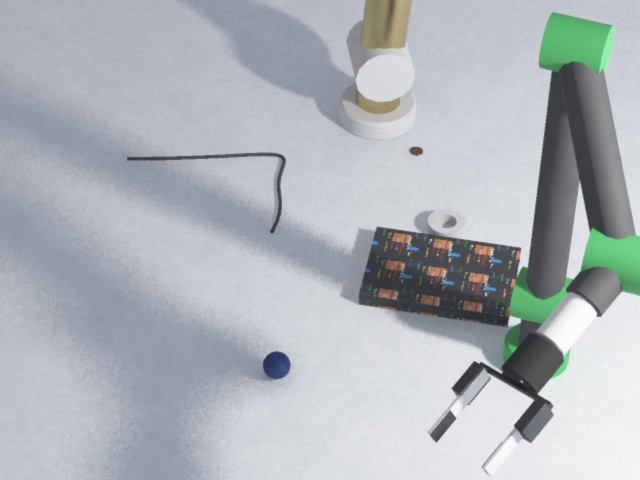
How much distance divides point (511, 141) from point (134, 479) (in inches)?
36.54

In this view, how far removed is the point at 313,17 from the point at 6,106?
566 millimetres

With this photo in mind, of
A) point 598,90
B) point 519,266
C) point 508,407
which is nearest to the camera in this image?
point 598,90

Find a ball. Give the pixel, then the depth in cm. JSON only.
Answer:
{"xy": [276, 365], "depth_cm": 299.5}

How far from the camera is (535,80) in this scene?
3.56 m

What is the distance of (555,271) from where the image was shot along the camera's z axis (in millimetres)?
2914

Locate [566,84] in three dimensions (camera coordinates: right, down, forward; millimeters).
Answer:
(310, -195, 2667)

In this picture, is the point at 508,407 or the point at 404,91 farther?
the point at 404,91

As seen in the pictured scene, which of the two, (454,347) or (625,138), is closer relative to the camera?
(454,347)

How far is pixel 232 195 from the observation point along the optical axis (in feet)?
10.88

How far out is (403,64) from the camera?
10.964ft

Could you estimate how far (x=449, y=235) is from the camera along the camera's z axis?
10.622 ft

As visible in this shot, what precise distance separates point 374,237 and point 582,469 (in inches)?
20.61

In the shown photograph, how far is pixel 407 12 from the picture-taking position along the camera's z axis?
330.8cm

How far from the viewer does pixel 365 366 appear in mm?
3046

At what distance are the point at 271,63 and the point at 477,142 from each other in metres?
0.39

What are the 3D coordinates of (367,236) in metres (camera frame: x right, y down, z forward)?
(0.073, -0.005, 3.254)

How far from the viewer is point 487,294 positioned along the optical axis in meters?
3.13
